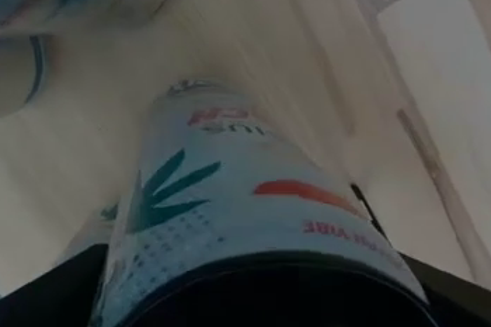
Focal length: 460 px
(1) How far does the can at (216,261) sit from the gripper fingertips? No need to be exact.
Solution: 0.05 m
